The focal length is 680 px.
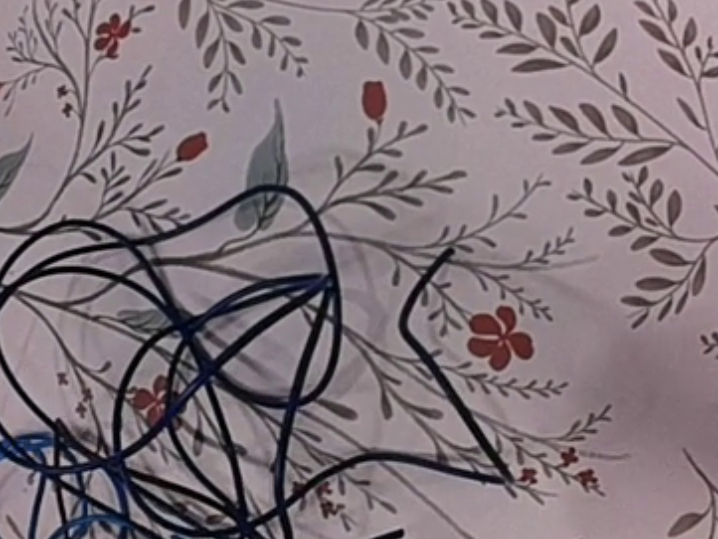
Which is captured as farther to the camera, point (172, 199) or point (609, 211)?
point (172, 199)

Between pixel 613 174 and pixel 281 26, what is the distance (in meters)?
0.091

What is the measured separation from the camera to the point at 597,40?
0.145m

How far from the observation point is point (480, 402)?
151 mm

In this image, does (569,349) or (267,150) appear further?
(267,150)

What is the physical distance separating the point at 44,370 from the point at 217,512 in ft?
0.219

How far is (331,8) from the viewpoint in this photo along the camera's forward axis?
0.538 feet

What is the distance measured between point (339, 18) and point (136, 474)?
0.132 m

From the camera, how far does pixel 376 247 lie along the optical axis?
159 mm

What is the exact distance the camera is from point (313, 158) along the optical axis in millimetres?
164

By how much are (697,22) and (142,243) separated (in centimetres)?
15.1

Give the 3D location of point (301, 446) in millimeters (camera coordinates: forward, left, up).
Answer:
(162, 14, -43)

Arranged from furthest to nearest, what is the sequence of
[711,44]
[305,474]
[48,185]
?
[48,185] > [305,474] > [711,44]

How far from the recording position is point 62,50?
0.618 ft

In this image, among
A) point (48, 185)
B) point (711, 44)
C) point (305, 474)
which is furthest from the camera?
point (48, 185)

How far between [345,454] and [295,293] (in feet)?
0.133

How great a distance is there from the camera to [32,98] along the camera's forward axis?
0.191 metres

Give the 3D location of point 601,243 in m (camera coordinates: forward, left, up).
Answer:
(0.144, -0.054, 0.006)

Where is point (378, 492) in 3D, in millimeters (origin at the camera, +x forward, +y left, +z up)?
(157, -4, -53)

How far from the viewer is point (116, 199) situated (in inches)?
7.07

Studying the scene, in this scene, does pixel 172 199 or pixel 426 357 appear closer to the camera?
pixel 426 357

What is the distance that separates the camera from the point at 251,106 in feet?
0.554

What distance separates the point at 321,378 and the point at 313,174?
1.93 inches
